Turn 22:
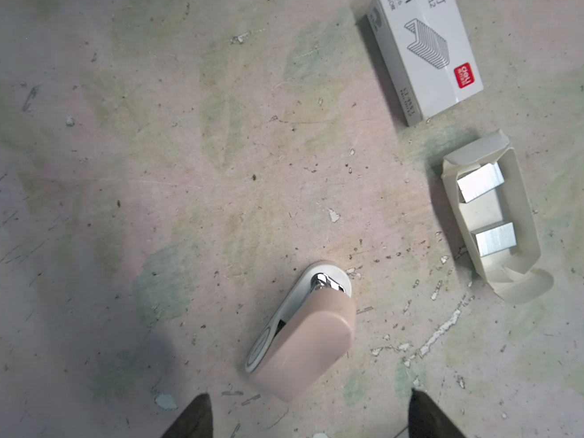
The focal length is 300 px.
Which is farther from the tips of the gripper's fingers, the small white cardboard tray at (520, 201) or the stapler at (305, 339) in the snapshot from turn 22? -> small white cardboard tray
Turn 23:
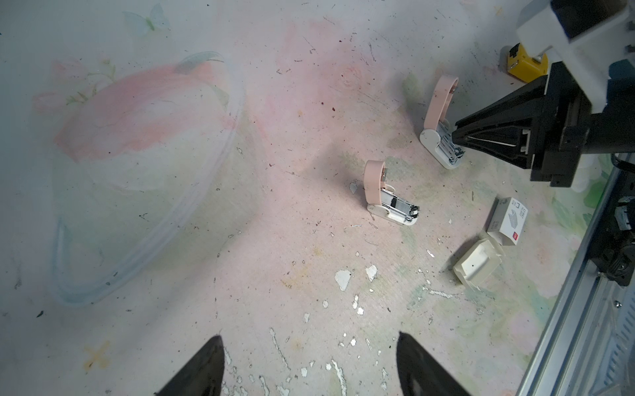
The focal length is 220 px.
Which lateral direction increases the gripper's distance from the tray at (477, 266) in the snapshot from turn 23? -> left
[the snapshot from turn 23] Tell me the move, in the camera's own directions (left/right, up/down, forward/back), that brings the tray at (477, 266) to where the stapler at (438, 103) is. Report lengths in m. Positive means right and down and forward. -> -0.067, -0.178, -0.030
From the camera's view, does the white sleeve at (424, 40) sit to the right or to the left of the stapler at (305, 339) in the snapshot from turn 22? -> right
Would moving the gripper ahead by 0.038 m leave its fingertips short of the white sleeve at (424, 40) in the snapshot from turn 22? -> Yep.
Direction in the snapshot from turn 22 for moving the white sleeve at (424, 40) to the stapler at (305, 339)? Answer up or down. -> down
